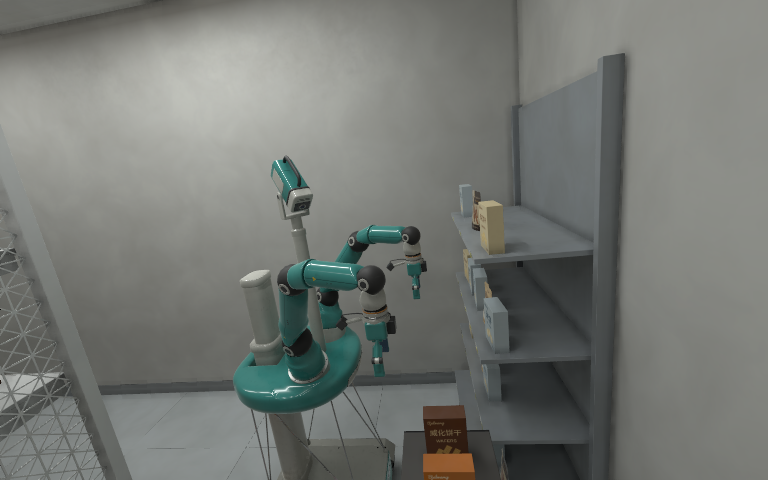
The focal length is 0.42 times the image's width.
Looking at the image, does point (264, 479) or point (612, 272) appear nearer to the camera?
point (612, 272)

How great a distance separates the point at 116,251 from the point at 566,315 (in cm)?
295.3

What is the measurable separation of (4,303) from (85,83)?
196.1cm

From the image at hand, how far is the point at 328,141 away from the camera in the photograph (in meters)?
2.108

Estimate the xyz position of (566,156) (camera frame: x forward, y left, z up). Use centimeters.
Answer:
(131.6, -71.5, 32.7)

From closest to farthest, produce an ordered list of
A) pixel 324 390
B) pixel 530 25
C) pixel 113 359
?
pixel 324 390 < pixel 530 25 < pixel 113 359

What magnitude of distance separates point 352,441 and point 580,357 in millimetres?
1276

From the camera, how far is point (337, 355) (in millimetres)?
1391

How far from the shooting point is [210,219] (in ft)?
7.635

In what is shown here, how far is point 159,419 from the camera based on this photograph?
7.982 ft

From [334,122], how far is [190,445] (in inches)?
88.52

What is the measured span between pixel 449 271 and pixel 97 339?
9.284 ft

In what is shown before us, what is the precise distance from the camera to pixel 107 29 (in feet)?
6.854

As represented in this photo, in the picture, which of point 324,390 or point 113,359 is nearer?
point 324,390

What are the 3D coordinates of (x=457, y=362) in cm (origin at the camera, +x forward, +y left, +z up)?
(238.8, -52.2, -87.0)

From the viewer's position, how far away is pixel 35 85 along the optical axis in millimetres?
2229

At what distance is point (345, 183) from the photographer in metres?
2.162

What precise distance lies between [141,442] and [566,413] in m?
2.590

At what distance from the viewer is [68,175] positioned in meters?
2.364

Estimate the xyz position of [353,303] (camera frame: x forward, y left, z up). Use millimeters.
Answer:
(2364, 215, -447)

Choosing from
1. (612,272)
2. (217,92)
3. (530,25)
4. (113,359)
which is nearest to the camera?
(612,272)

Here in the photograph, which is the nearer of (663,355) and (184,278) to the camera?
(663,355)

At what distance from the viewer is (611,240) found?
105.4 cm
